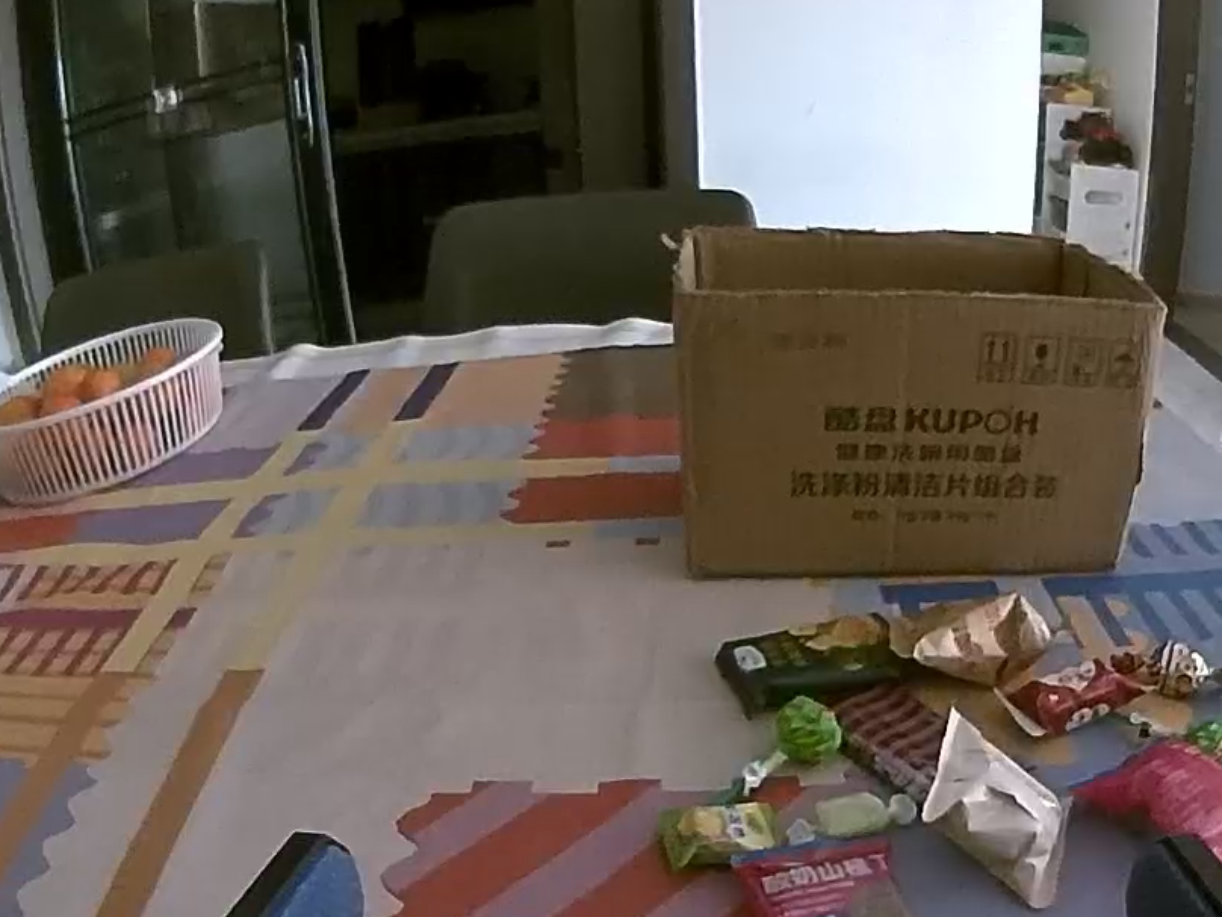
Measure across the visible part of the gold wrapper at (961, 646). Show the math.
True span: about 6.3 cm
Edge pixels: (905, 658), (1050, 629)
Span in pixels = sqrt((1050 - 905)^2 + (658 - 629)^2) = 148 px
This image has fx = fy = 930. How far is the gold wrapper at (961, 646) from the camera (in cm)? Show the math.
Distance = focal length * true span / span in pixels = 930 * 6.3 / 148 = 39.6 cm
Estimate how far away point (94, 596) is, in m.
0.478
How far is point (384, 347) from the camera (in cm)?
86.9
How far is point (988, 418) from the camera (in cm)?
42.8
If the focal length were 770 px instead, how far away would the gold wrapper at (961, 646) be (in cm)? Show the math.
Distance = focal length * true span / span in pixels = 770 * 6.3 / 148 = 32.8 cm
